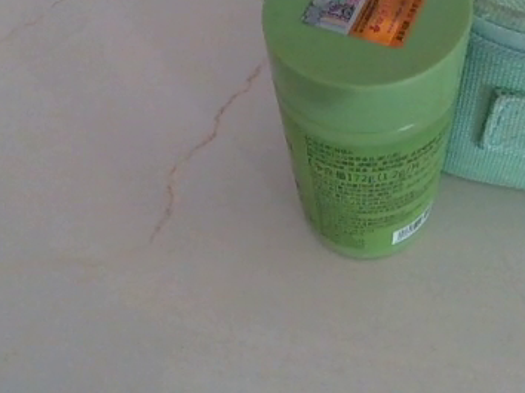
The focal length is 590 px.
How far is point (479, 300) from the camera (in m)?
0.20
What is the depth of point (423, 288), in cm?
20.6
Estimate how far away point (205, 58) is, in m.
0.28
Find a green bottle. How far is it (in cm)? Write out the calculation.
Pixel: (368, 14)
Edges: (274, 77), (451, 112)
Size in the image = √((451 − 274)² + (112 − 77)²) = 180 px
Physical size ≈ 4.5 cm
Depth = focal length × physical size / size in the image = 590 × 4.5 / 180 = 14.8 cm
